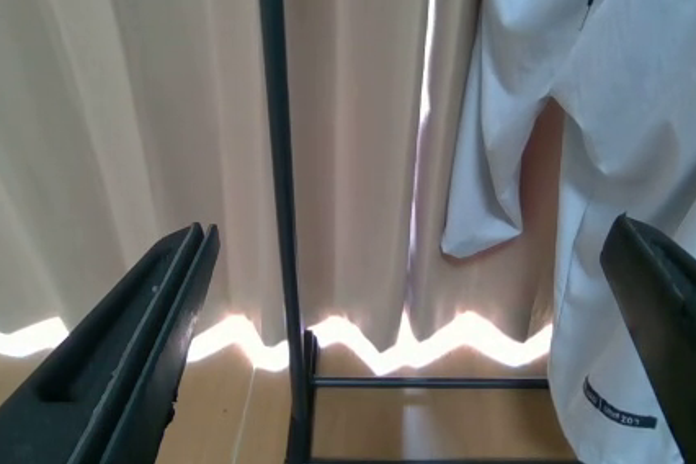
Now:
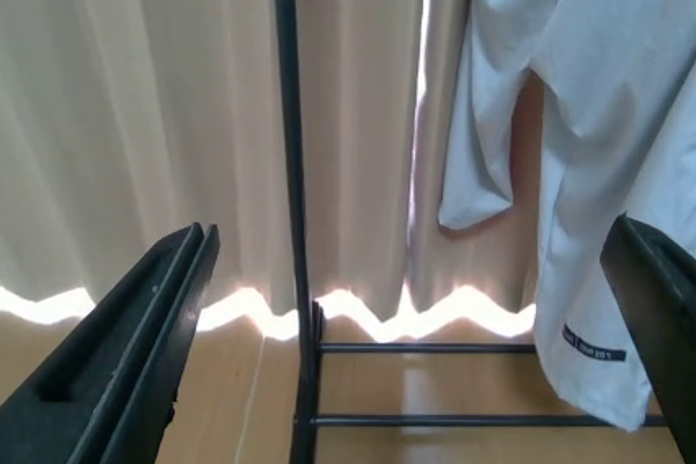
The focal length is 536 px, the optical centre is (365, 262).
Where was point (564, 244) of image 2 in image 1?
[584, 286]
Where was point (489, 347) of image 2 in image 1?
[495, 382]
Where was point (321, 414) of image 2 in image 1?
[313, 458]
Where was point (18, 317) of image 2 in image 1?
out of view
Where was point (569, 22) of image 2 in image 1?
[599, 48]
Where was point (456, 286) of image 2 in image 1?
[459, 312]
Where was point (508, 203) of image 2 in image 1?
[518, 231]
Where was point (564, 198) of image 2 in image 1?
[585, 236]
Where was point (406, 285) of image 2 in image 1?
[405, 312]
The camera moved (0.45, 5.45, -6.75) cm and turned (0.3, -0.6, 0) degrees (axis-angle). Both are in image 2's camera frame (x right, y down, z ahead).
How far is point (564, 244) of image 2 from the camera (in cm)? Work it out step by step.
Same point in image 1: (584, 286)
Lens distortion: small
With the camera's turn undone = (584, 286) rotated by (-0.3, 0.6, 0) degrees = (591, 289)
Parallax in y = 289 - 244 = 45 px
Pixels from centre = 289 - 262 = 27 px
Depth = (focal length * move down - pixels from centre * move ahead) / parallax = (536 * 5.45 - 27 * (-6.75)) / 45 = (2921.2 - (-182.25)) / 45 = 3103.45 / 45 = 69.0 cm
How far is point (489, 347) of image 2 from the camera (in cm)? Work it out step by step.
Same point in image 1: (495, 382)
Lens distortion: small
With the camera's turn undone = (495, 382) rotated by (-0.3, 0.6, 0) degrees = (501, 385)
Parallax in y = 385 - 347 = 38 px
Pixels from centre = 385 - 262 = 123 px
Depth = (focal length * move down - pixels from centre * move ahead) / parallax = (536 * 5.45 - 123 * (-6.75)) / 38 = (2921.2 - (-830.25)) / 38 = 3751.45 / 38 = 98.7 cm
